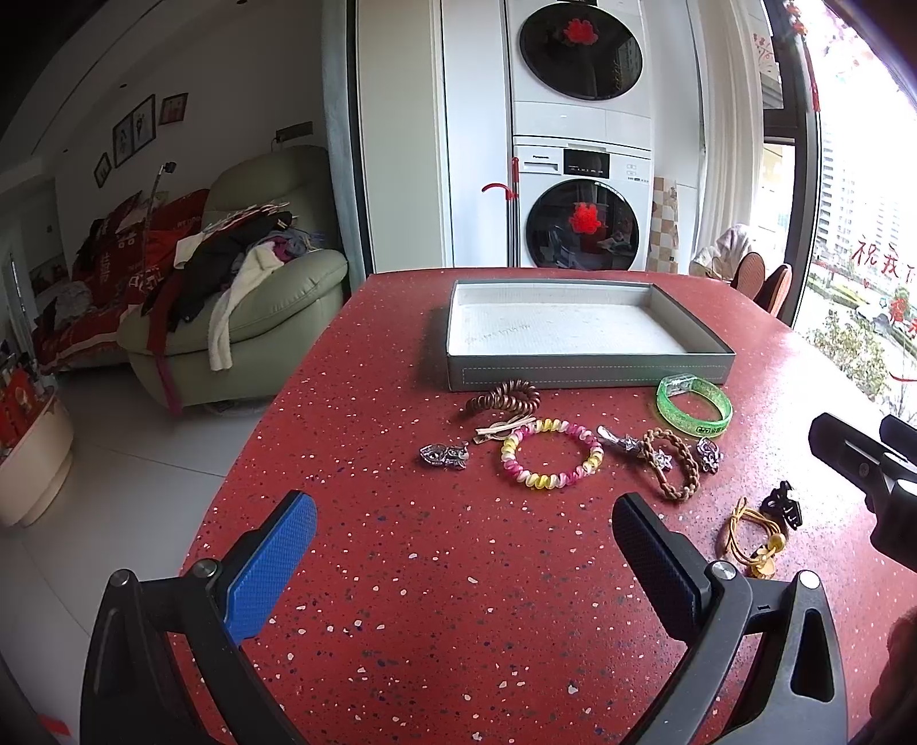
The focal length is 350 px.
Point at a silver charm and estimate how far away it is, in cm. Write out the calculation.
Pixel: (450, 456)
Endpoints: (420, 456), (469, 456)
Span in the image = 469 - 420 = 49 px
Actual span ≈ 3.3 cm
Depth = focal length · actual span / span in the image = 350 · 3.3 / 49 = 23.6 cm
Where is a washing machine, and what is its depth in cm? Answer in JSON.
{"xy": [584, 195], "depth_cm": 121.9}
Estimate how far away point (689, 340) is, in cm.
36.5
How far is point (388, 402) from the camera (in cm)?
30.4
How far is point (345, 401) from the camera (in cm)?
31.1
